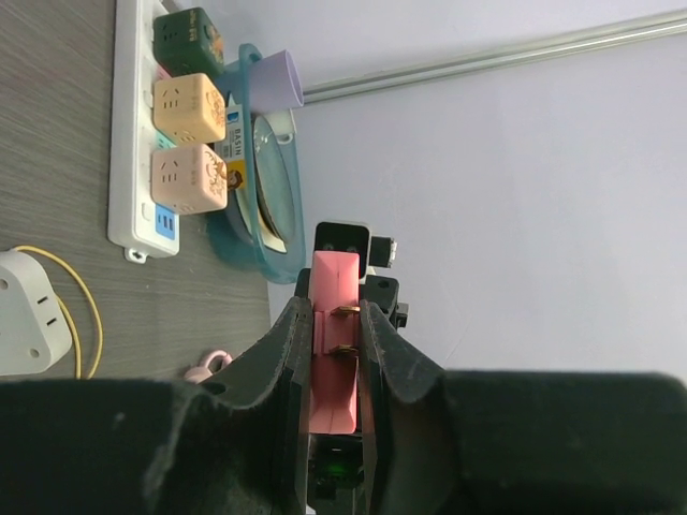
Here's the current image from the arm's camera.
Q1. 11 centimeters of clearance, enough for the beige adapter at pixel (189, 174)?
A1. Yes

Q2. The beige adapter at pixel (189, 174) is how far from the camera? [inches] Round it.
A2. 16 inches

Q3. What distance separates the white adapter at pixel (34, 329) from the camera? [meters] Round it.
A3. 0.21 meters

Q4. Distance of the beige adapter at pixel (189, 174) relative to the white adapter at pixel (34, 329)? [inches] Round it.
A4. 9 inches

